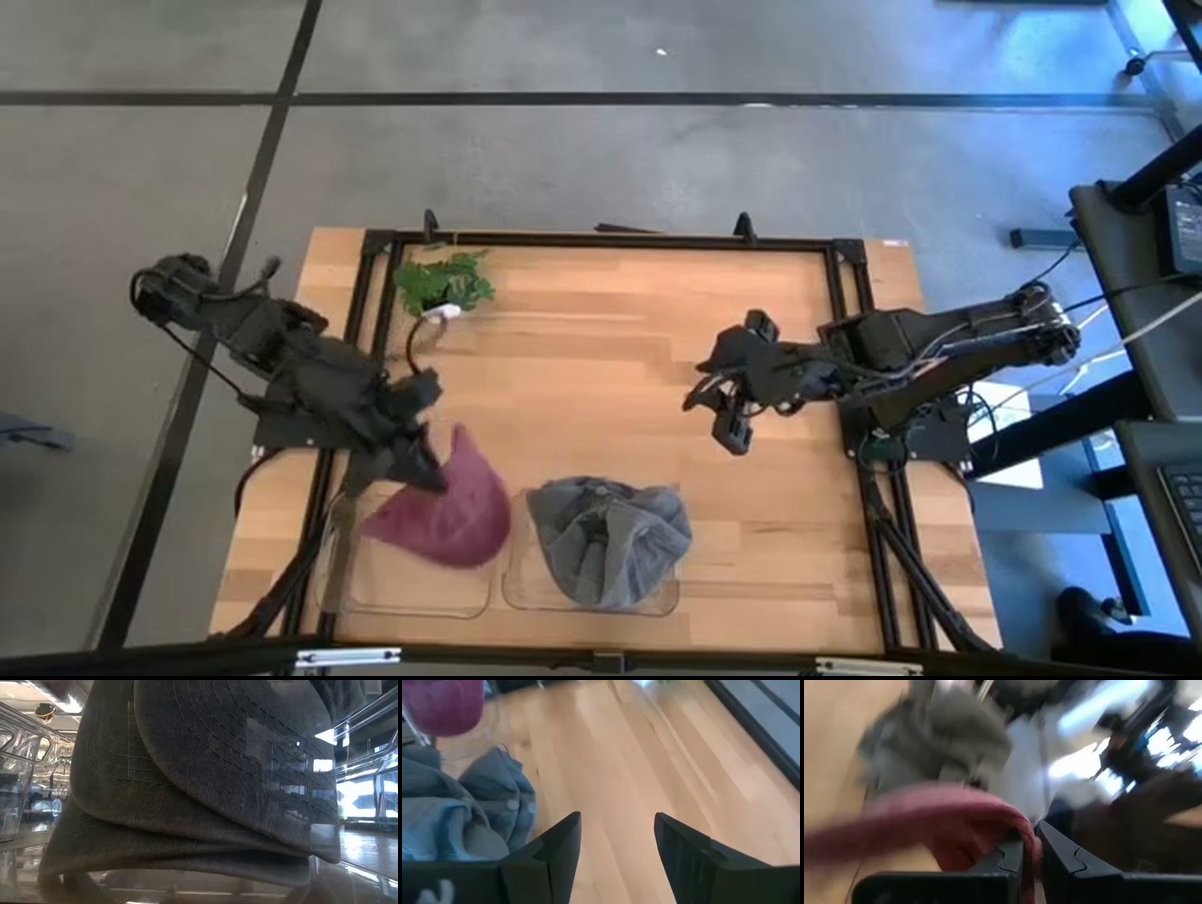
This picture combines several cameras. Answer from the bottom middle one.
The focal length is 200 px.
Along the gripper's forward direction, how far do the fingertips have left to the grey hats located at (464, 816)? Give it in centimetres. Tell me briefly. Approx. 9.9 centimetres.
What lateral correction lines the TCP up with the grey hats located at (464, 816)? Give it in centimetres. Tell me briefly. Looks like 16.1 centimetres to the left.
